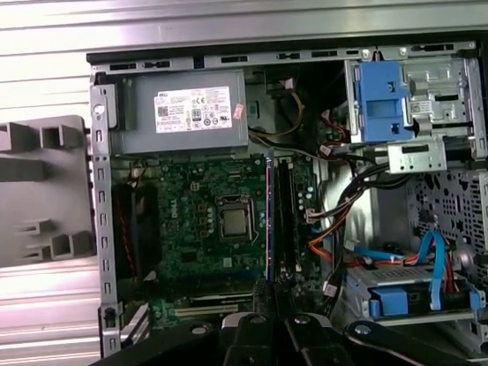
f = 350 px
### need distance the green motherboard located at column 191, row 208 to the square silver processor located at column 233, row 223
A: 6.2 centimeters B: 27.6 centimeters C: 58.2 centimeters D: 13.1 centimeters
A

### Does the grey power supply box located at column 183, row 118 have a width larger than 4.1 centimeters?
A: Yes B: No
A

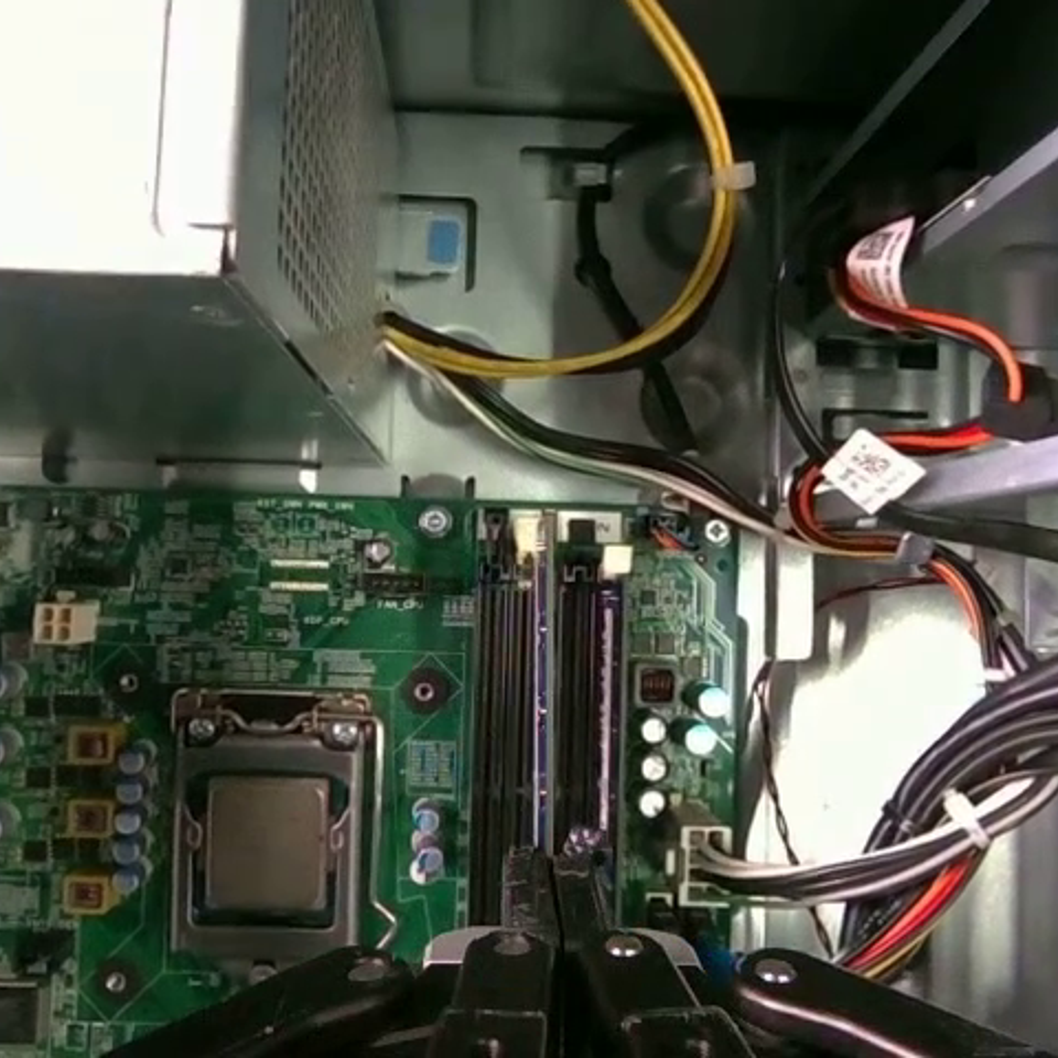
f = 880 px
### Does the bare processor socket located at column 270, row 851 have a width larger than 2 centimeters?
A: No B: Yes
B

